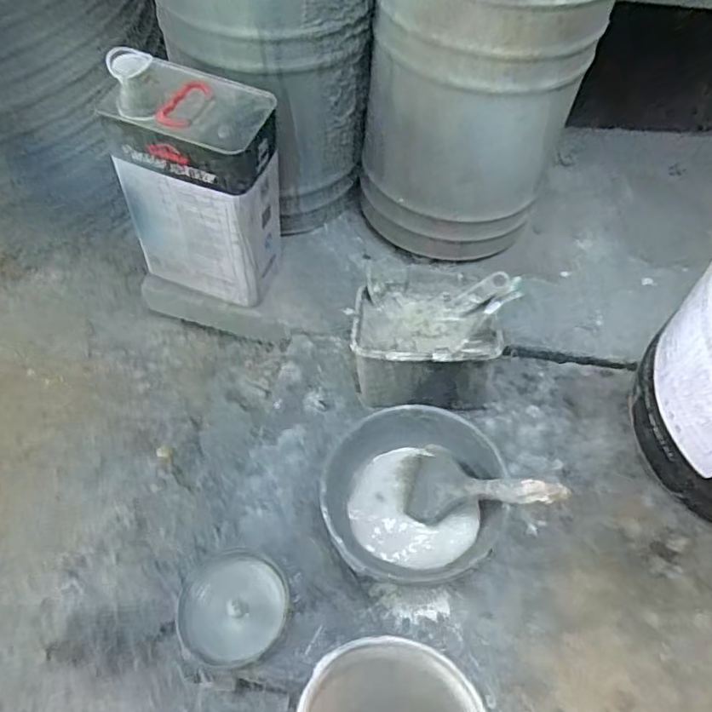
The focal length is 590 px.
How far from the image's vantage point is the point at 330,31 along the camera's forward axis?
62.7 cm

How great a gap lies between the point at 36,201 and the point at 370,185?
0.456m

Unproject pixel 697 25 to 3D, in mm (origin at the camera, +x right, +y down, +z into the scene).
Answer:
(598, -577, 1025)

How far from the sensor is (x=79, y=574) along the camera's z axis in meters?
0.635

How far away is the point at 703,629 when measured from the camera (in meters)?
0.525

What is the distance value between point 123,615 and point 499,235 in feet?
2.075

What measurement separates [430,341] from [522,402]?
0.142 metres

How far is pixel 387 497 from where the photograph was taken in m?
0.586

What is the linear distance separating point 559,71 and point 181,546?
0.653m

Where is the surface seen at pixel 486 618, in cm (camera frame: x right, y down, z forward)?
(12.1, 24.2, 54.1)

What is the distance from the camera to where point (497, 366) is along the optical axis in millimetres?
707

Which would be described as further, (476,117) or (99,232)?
(99,232)

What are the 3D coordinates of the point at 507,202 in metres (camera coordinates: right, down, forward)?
(0.189, -0.192, 0.731)

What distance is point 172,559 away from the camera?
646mm

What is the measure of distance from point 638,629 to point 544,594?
0.273 ft

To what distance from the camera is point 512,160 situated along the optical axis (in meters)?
0.681

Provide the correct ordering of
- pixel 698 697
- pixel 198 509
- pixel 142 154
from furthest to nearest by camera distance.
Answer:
1. pixel 198 509
2. pixel 142 154
3. pixel 698 697

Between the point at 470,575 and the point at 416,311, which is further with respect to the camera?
the point at 416,311

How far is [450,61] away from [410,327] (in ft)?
0.904

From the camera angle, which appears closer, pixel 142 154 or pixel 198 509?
pixel 142 154

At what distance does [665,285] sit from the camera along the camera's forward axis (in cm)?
76.5

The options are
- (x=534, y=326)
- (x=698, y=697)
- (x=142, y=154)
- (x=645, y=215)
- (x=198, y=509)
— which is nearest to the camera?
(x=698, y=697)

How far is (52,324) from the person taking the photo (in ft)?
2.661
